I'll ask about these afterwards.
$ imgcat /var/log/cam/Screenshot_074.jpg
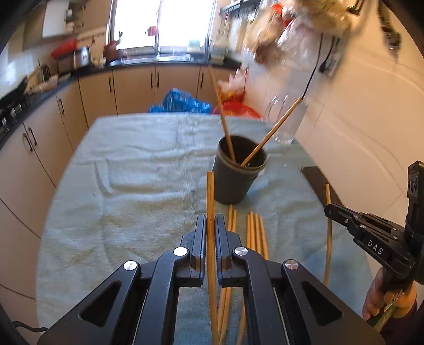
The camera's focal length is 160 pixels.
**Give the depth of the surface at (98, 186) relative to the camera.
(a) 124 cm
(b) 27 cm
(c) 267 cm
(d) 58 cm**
(b)

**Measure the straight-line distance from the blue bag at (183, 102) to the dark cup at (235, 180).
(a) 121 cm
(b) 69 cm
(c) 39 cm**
(b)

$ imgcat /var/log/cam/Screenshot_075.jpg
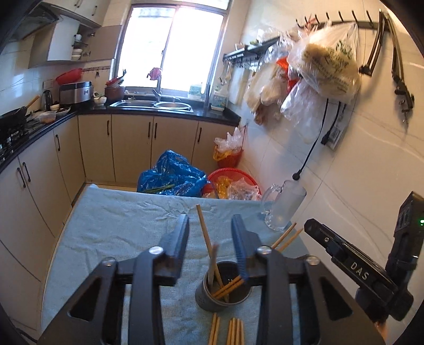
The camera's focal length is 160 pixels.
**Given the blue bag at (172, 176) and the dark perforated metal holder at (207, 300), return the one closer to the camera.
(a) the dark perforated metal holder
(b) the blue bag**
(a)

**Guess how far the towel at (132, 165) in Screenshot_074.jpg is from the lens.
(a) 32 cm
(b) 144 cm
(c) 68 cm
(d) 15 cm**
(a)

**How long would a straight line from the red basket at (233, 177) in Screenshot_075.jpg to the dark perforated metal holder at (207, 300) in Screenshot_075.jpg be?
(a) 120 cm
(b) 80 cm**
(b)

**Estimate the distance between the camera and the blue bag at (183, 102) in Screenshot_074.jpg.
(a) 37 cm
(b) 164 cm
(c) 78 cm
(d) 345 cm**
(c)

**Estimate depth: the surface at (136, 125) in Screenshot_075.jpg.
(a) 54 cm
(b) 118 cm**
(b)

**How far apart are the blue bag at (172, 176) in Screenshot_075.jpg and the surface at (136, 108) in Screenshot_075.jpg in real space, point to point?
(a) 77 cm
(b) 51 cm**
(a)

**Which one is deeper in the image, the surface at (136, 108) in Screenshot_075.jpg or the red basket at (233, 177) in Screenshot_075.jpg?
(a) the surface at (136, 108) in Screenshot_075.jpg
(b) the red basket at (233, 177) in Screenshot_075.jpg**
(a)

